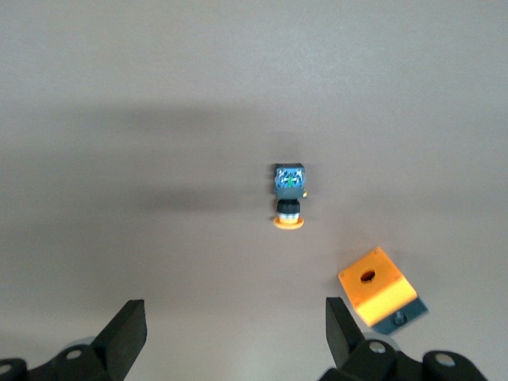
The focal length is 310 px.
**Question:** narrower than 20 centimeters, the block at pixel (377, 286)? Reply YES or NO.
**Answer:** YES

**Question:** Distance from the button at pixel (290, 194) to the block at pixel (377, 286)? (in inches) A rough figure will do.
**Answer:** 6 inches

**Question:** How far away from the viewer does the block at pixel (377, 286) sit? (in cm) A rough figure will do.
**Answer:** 37 centimeters

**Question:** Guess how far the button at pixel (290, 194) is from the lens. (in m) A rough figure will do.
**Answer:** 0.37 meters

